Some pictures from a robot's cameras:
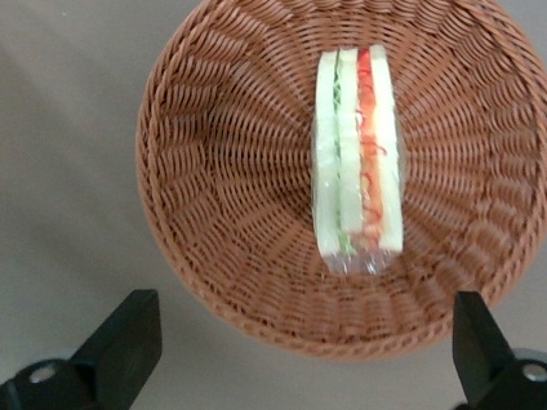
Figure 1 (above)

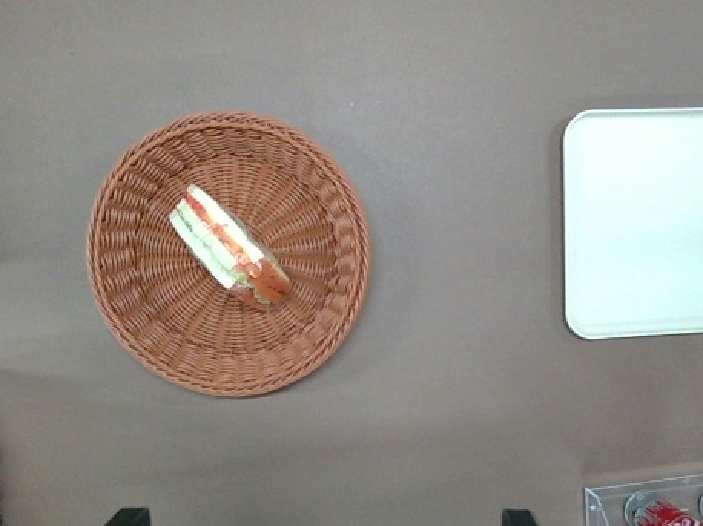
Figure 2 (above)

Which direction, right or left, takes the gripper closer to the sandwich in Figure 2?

Left

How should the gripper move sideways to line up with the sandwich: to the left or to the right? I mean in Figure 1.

Right

